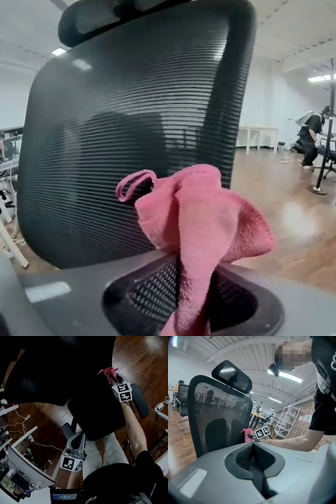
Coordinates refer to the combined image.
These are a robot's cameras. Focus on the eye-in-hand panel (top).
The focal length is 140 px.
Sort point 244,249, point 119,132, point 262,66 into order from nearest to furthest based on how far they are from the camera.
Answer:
point 244,249
point 119,132
point 262,66

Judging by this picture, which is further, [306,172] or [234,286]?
[306,172]

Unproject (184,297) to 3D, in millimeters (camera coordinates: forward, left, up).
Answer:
(78, -8, -96)

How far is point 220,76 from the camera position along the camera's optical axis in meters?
0.12

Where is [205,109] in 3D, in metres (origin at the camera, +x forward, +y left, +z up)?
(0.120, -0.033, 0.055)

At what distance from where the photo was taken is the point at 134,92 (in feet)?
0.49

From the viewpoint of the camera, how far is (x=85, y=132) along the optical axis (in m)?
0.17

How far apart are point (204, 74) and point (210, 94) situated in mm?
25

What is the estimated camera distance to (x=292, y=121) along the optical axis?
10.202ft

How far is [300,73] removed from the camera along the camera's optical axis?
260.6cm

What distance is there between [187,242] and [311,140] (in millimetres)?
3112

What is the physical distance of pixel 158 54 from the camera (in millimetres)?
146

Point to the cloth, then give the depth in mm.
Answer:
(196, 225), 85 mm

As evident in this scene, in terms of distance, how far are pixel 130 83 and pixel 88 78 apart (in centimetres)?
9.1

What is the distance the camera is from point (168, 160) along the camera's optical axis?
129mm

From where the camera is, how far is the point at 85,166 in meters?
0.16

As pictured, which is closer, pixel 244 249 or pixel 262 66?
pixel 244 249

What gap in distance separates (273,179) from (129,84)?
2.23m
